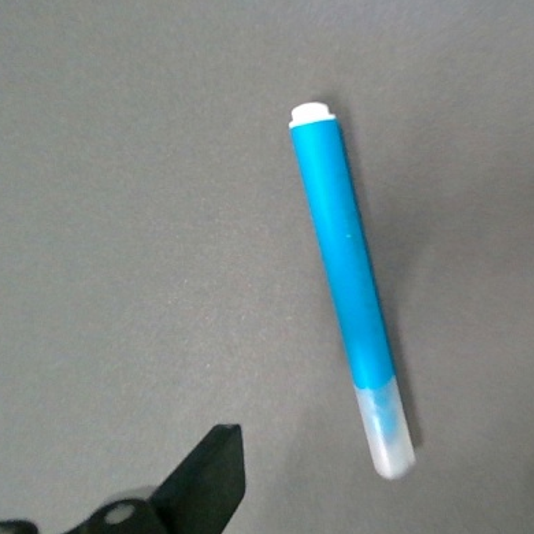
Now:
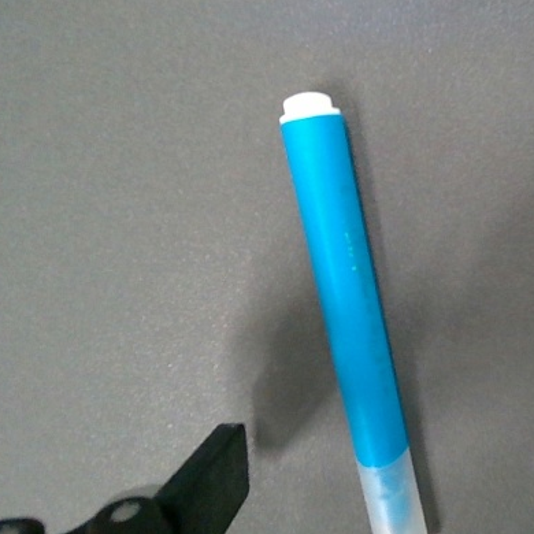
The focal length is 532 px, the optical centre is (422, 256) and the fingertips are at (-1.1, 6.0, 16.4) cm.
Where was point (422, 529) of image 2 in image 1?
[407, 440]
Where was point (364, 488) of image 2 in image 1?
[360, 405]
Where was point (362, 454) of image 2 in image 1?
[358, 378]
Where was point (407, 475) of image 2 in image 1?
[394, 397]
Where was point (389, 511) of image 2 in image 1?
[380, 423]
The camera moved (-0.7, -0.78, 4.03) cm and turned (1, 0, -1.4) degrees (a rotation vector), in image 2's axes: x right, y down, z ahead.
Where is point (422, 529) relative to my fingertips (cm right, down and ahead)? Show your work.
Match in image 1: (407, 440)
Lens distortion: small
Corrected for the turn = (407, 440) rotated by (-1, 0, 1.4) degrees = (402, 450)
Shift in y = 450 - 529 = -79 px
Pixels from centre = 450 - 256 = 194 px
Depth = (focal length * move down - pixels from centre * move ahead) / shift = (532 * (-0.78) - 194 * 4.03) / (-79) = (-414.96 - 781.82) / (-79) = -1196.78 / (-79) = 15.1 cm
Right of the camera = (x - centre x) * depth / focal length = (422 - 422) * 15.1 / 532 = 0.0 cm
Down from the camera = (y - centre y) * depth / focal length = (529 - 256) * 15.1 / 532 = 7.7 cm
From the fingertips = (right, down, depth) - fingertips = (0.0, 7.7, 15.1) - (-1.1, 6.0, 16.4) = (1.1, 1.7, -1.3) cm
Between the fingers? maybe
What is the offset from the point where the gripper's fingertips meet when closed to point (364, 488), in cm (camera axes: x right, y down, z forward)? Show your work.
Match in image 1: (360, 405)
Lens distortion: small
Corrected for the turn = (360, 405) rotated by (-1, 0, 1.4) degrees = (356, 413)
Shift in y = 413 - 488 = -75 px
Pixels from centre = 413 - 256 = 157 px
Depth = (focal length * move down - pixels from centre * move ahead) / shift = (532 * (-0.78) - 157 * 4.03) / (-75) = (-414.96 - 632.71) / (-75) = -1047.67 / (-75) = 14.0 cm
Right of the camera = (x - centre x) * depth / focal length = (364 - 422) * 14.0 / 532 = -1.5 cm
Down from the camera = (y - centre y) * depth / focal length = (488 - 256) * 14.0 / 532 = 6.1 cm
From the fingertips = (right, down, depth) - fingertips = (-1.5, 6.1, 14.0) - (-1.1, 6.0, 16.4) = (-0.4, 0.1, -2.4) cm
Between the fingers? yes
